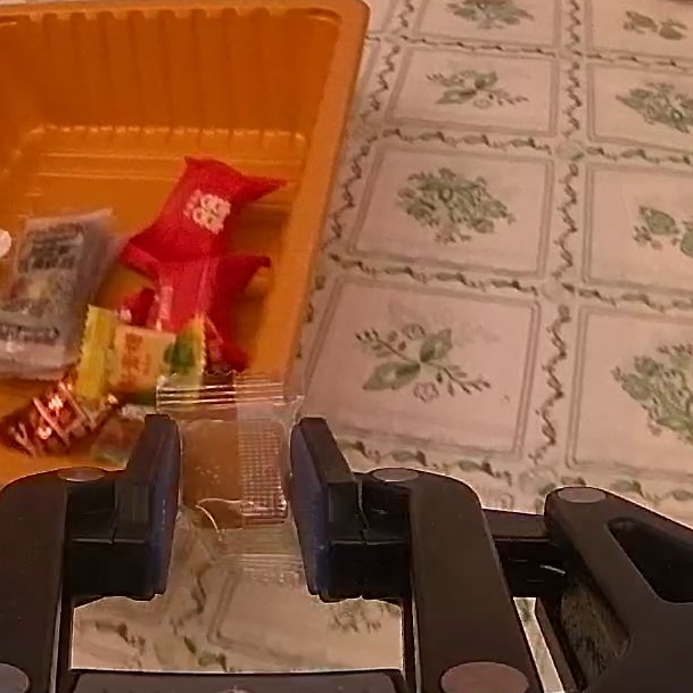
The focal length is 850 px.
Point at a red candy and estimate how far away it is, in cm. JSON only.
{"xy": [194, 224], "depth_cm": 35.6}
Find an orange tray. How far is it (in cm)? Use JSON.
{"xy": [62, 107], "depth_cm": 45.7}
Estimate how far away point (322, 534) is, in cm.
9.4
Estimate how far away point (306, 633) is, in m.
0.247
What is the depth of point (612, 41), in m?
0.448
